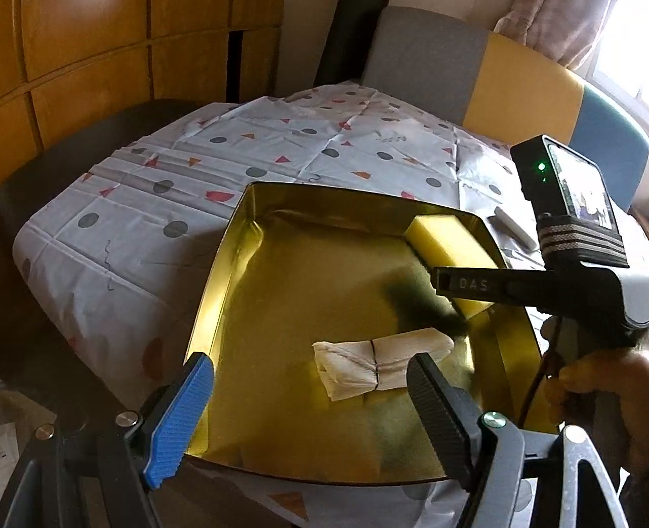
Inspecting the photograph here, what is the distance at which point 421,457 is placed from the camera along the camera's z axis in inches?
7.77

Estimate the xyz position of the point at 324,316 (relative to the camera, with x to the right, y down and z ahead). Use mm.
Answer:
(0, 47, 279)

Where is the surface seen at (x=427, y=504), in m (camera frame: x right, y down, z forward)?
(0.080, 0.180, 0.174)

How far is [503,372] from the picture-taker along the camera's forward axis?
0.836ft

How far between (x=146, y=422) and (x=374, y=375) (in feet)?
0.587

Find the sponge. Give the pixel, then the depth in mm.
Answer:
[443,233], 269 mm

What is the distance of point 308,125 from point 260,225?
332 mm

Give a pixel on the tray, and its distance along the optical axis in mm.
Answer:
[226, 271], 274 mm

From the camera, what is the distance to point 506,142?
0.870 m

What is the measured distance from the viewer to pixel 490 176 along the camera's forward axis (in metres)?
0.579

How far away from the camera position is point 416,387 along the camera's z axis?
105 millimetres

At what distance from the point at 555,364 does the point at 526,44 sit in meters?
1.234

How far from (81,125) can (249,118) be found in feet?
1.526

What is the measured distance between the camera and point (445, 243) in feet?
0.851

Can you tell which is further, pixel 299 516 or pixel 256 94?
pixel 256 94

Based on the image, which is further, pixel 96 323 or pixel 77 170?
pixel 77 170

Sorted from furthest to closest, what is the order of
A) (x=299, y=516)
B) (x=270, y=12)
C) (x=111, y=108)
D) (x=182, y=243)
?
(x=270, y=12)
(x=111, y=108)
(x=182, y=243)
(x=299, y=516)

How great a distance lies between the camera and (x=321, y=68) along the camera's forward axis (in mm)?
1065

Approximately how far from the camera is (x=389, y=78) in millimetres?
925

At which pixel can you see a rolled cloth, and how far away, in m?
(382, 363), 0.227 m
